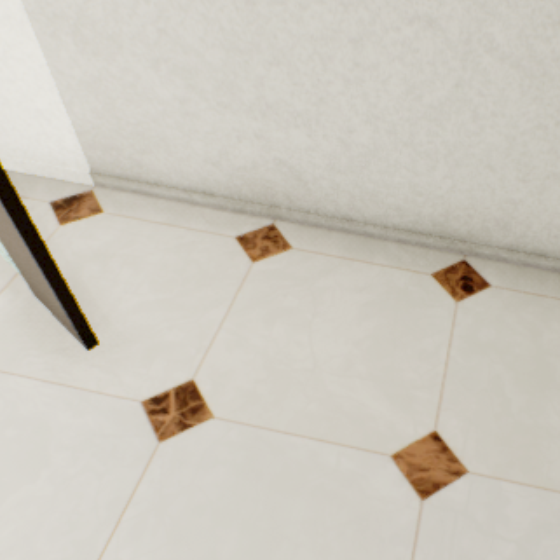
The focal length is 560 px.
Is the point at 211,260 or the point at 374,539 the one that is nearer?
the point at 374,539

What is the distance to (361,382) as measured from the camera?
1692 millimetres

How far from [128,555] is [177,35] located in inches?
59.0

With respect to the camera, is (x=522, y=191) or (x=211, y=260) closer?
(x=522, y=191)

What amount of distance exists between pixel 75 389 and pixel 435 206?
131 centimetres

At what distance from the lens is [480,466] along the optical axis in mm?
1453

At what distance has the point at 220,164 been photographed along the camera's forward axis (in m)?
2.19

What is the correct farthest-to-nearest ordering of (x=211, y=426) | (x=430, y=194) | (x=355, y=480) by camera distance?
(x=430, y=194), (x=211, y=426), (x=355, y=480)

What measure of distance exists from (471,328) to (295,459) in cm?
74

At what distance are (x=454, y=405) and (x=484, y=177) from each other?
2.53 ft

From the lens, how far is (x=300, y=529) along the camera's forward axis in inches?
55.0

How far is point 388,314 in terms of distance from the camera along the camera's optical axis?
188 centimetres

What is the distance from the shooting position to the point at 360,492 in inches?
56.9

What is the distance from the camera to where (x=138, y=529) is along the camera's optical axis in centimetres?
145

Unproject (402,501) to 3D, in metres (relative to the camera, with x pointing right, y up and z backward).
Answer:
(0.33, -0.60, -1.41)

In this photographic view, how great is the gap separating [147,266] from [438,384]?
1.12 meters

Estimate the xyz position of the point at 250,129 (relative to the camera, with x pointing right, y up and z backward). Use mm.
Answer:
(-80, 502, -2032)

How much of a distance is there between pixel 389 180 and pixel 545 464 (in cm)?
108

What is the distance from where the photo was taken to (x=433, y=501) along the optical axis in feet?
4.60

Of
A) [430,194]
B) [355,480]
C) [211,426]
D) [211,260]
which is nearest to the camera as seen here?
[355,480]

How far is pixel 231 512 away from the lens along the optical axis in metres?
1.45

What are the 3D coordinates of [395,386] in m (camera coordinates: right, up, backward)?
(0.36, -0.33, -1.67)

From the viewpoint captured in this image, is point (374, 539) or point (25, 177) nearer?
point (374, 539)
